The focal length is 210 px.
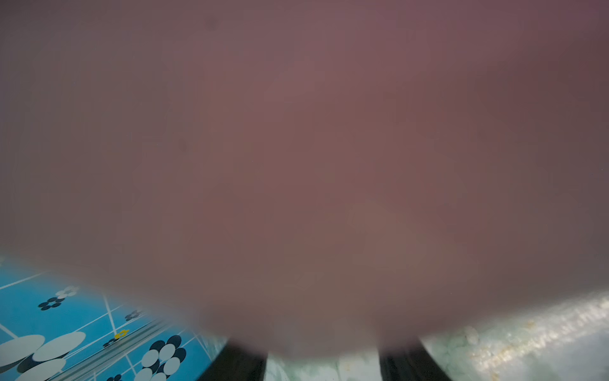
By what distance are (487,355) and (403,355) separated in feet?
0.307

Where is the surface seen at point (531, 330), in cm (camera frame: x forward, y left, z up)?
(10.1, -10.0, -6.5)

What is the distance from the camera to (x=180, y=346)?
2.570 ft

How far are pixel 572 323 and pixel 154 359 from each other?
3.525ft

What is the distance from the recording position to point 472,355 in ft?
0.405

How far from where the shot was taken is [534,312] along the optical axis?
3.93 inches

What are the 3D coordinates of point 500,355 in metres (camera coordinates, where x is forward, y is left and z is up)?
(0.113, -0.095, -0.086)

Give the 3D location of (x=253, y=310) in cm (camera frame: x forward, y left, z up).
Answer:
(15.2, 4.9, -8.4)

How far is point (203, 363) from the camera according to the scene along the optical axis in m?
0.772

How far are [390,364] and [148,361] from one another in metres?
1.033

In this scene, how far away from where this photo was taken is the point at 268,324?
143mm

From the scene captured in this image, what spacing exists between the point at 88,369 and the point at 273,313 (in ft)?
3.190

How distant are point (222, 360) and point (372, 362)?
0.172 meters

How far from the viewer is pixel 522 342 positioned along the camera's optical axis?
105 millimetres

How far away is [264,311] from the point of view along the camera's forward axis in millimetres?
149

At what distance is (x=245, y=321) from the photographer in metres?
0.145

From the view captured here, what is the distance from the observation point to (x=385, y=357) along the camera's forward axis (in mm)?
79
